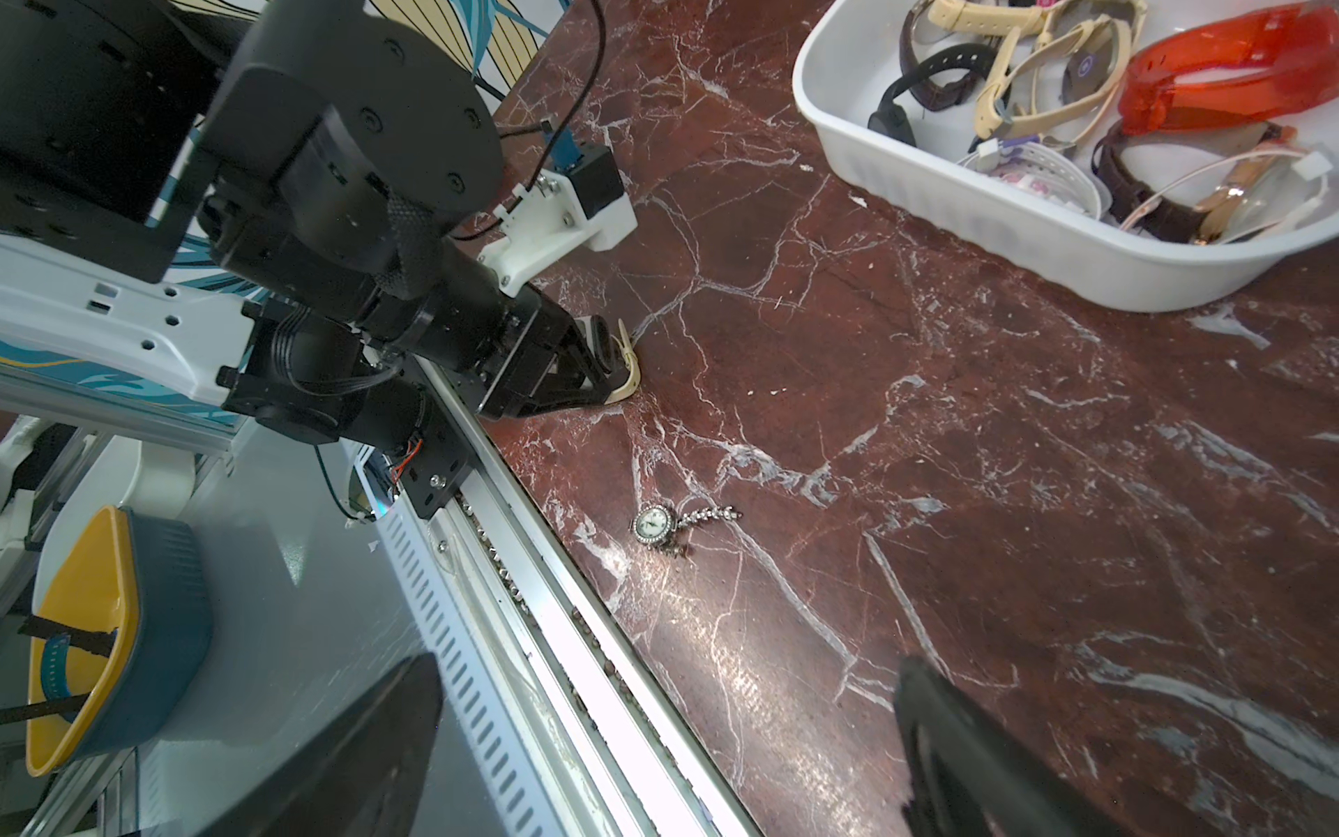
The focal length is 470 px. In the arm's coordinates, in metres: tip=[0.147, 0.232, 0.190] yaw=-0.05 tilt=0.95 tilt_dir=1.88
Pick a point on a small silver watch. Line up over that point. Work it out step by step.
Small silver watch: at (655, 524)
Spot straight below the gripper: (814, 649)
Gap right in the picture ≈ -0.088 m
Gap up in the picture ≈ 0.066 m
Picture right, in the arm's axes = (cos(yaw), sin(yaw)) = (cos(-0.05), sin(-0.05)) = (0.999, -0.050)
Picture up, in the arm's axes = (-sin(yaw), cos(yaw)) = (0.050, 0.999)
Move = gap right × picture right + gap up × picture up = -0.088 × (0.999, -0.050) + 0.066 × (0.050, 0.999) = (-0.085, 0.070) m
New position = tip + move = (0.147, 0.232) + (-0.085, 0.070) = (0.062, 0.302) m
Length of the move = √((-0.085)² + 0.070²) = 0.110 m
Lined up to begin with (within 0.02 m)? 0.110 ≥ 0.02, so no
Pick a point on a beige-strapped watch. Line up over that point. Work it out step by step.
Beige-strapped watch: at (629, 370)
Spot straight below the gripper: (814, 649)
Gap right in the picture ≈ -0.107 m
Gap up in the picture ≈ 0.169 m
Picture right, in the arm's axes = (cos(yaw), sin(yaw)) = (cos(-0.05), sin(-0.05)) = (0.999, -0.050)
Picture up, in the arm's axes = (-sin(yaw), cos(yaw)) = (0.050, 0.999)
Move = gap right × picture right + gap up × picture up = -0.107 × (0.999, -0.050) + 0.169 × (0.050, 0.999) = (-0.098, 0.174) m
New position = tip + move = (0.147, 0.232) + (-0.098, 0.174) = (0.049, 0.406) m
Length of the move = √((-0.098)² + 0.174²) = 0.200 m
Lined up to begin with (within 0.02 m)? 0.200 ≥ 0.02, so no
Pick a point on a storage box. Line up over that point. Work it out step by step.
Storage box: at (1014, 224)
Spot straight below the gripper: (814, 649)
Gap right in the picture ≈ 0.119 m
Gap up in the picture ≈ 0.168 m
Picture right, in the arm's axes = (cos(yaw), sin(yaw)) = (cos(-0.05), sin(-0.05)) = (0.999, -0.050)
Picture up, in the arm's axes = (-sin(yaw), cos(yaw)) = (0.050, 0.999)
Move = gap right × picture right + gap up × picture up = 0.119 × (0.999, -0.050) + 0.168 × (0.050, 0.999) = (0.127, 0.162) m
New position = tip + move = (0.147, 0.232) + (0.127, 0.162) = (0.274, 0.394) m
Length of the move = √(0.127² + 0.162²) = 0.206 m
Lined up to begin with (within 0.02 m)? 0.206 ≥ 0.02, so no
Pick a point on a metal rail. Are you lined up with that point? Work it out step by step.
Metal rail: at (564, 652)
Spot straight below the gripper: (814, 649)
Gap right in the picture ≈ -0.162 m
Gap up in the picture ≈ -0.006 m
Picture right, in the arm's axes = (cos(yaw), sin(yaw)) = (cos(-0.05), sin(-0.05)) = (0.999, -0.050)
Picture up, in the arm's axes = (-sin(yaw), cos(yaw)) = (0.050, 0.999)
Move = gap right × picture right + gap up × picture up = -0.162 × (0.999, -0.050) + (-0.006) × (0.050, 0.999) = (-0.162, 0.002) m
New position = tip + move = (0.147, 0.232) + (-0.162, 0.002) = (-0.015, 0.234) m
Length of the move = √((-0.162)² + 0.002²) = 0.162 m
Lined up (within 0.02 m)? 0.162 ≥ 0.02, so no
